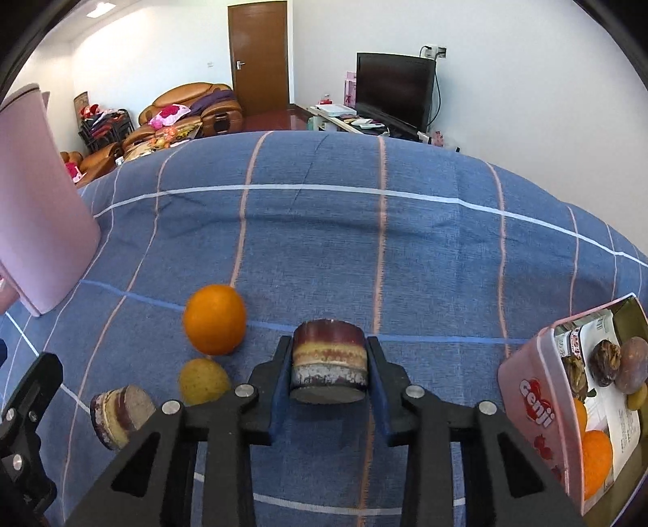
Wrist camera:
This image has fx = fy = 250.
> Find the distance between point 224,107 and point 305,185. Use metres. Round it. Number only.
3.09
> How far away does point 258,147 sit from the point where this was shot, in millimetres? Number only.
160
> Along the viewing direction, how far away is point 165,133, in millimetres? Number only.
1381
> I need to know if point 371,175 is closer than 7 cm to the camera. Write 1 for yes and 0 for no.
0
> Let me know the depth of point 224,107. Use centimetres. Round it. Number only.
223
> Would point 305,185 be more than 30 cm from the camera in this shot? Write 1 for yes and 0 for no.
0
